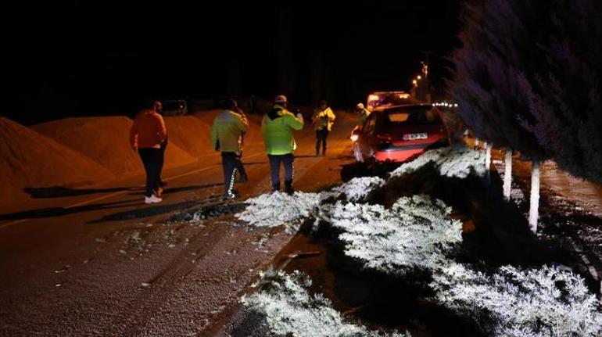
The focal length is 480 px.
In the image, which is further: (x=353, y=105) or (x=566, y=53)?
(x=353, y=105)

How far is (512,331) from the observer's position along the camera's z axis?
123 inches

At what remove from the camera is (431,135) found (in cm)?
1016

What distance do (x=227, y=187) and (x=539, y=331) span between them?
258 inches

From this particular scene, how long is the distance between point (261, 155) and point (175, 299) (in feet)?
43.5

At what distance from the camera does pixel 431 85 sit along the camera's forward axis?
51.0 metres

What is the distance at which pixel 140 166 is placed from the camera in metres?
15.4

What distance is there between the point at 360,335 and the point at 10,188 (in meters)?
10.6

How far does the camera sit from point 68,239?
267 inches

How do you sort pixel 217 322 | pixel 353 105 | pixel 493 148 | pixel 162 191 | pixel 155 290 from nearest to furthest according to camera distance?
pixel 217 322
pixel 155 290
pixel 493 148
pixel 162 191
pixel 353 105

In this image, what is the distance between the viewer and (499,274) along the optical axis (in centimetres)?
389

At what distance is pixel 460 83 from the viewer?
229 inches

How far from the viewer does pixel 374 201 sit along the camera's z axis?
7246mm

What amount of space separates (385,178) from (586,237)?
162 inches

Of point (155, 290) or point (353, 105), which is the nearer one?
point (155, 290)

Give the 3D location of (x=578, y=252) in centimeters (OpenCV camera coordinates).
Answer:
(265, 80, 457)

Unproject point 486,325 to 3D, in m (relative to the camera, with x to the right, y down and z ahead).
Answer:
(1.30, 1.10, 3.35)

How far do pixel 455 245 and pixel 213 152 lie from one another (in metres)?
16.9

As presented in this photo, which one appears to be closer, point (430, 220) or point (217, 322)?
point (217, 322)

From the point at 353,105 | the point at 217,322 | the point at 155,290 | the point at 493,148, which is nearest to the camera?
the point at 217,322

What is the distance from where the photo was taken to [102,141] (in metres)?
15.3

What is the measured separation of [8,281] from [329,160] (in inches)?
396

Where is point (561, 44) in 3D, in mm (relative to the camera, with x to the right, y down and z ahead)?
(1910, -905, 3510)
